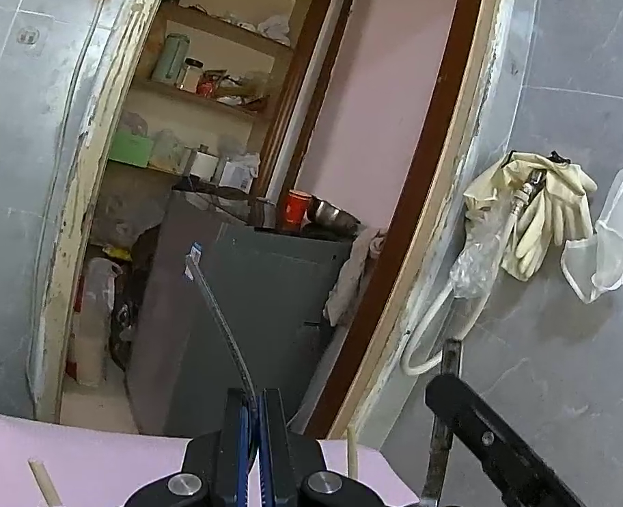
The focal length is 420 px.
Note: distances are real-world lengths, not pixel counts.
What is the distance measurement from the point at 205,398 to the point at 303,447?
1.21m

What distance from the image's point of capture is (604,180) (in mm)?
698

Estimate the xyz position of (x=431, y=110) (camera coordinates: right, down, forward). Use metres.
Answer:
(0.302, -0.352, 0.972)

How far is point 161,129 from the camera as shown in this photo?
1.84m

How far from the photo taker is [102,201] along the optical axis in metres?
1.69

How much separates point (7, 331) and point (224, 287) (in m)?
0.62

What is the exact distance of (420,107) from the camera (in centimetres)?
127.1

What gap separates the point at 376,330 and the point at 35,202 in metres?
0.78

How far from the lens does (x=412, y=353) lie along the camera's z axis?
0.93 m

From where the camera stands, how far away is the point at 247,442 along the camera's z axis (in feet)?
0.31

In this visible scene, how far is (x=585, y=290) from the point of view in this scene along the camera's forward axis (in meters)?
0.65

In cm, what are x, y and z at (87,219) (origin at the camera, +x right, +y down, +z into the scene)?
(-35.6, -6.1, 60.9)

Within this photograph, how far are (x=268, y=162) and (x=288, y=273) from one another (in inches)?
35.21

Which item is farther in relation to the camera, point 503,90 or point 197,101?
point 197,101

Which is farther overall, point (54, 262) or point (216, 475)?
point (54, 262)

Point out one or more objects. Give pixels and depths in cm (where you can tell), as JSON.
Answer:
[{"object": "thin dark utensil handle", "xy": [218, 315]}, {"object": "grey cabinet", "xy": [251, 322], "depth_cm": 119.3}, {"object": "open doorway", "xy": [257, 159], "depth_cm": 196.5}]

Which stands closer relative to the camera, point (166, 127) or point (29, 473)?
point (29, 473)

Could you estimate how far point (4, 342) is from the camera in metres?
0.55
